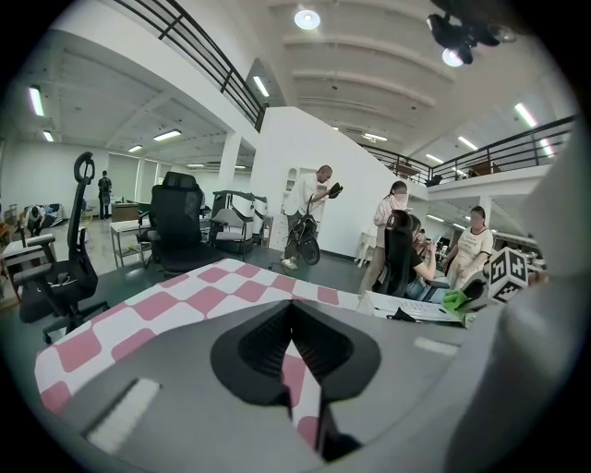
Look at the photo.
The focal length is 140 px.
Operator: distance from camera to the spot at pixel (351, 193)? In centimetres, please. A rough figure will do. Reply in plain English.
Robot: Looking through the camera, the spot at pixel (351, 193) is about 291 centimetres away.
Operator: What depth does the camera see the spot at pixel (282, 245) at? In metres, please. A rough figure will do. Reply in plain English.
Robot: The spot at pixel (282, 245) is at a depth of 2.90 metres.
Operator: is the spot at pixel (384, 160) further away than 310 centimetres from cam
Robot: Yes
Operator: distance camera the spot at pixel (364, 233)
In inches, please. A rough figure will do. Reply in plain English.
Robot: The distance from the camera to the spot at pixel (364, 233) is 115 inches.
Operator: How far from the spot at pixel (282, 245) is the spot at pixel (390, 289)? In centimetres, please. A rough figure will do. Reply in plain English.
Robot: The spot at pixel (390, 289) and the spot at pixel (282, 245) are 218 centimetres apart.
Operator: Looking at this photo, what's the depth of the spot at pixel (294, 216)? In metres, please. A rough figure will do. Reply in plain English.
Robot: The distance between the lens and the spot at pixel (294, 216) is 2.06 metres.
